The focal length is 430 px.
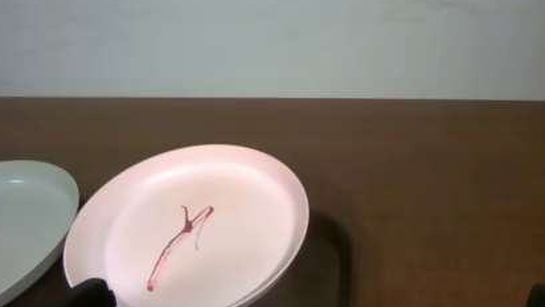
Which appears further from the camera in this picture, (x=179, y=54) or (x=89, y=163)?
(x=179, y=54)

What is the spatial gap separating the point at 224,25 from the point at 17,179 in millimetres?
313

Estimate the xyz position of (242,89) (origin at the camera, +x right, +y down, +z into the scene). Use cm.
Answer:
(-4.2, -9.5, 64.0)

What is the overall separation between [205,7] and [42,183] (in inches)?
12.02

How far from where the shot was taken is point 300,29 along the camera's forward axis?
582 millimetres

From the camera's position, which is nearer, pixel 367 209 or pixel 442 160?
pixel 367 209

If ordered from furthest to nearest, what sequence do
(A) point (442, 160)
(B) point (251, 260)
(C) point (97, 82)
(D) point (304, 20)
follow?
1. (C) point (97, 82)
2. (D) point (304, 20)
3. (A) point (442, 160)
4. (B) point (251, 260)

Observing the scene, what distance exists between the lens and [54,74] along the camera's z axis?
2.210 ft

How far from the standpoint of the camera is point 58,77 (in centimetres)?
67.5

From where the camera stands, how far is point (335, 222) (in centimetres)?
37.7

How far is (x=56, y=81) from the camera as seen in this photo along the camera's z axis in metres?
0.680

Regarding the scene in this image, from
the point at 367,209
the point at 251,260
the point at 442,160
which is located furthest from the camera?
the point at 442,160

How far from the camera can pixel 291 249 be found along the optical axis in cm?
32.3

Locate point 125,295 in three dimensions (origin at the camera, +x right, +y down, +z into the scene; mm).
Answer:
(-103, 100, 317)

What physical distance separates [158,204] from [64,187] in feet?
0.293

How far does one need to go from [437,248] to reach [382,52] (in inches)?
12.77

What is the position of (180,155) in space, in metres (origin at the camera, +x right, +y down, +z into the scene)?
(-0.085, 0.002, 0.417)

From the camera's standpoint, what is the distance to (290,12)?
0.573 m

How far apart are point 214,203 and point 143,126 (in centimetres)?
24.1

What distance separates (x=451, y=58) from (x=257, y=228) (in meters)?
0.387

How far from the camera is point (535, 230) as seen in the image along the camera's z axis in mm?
346

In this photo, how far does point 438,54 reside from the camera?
569mm
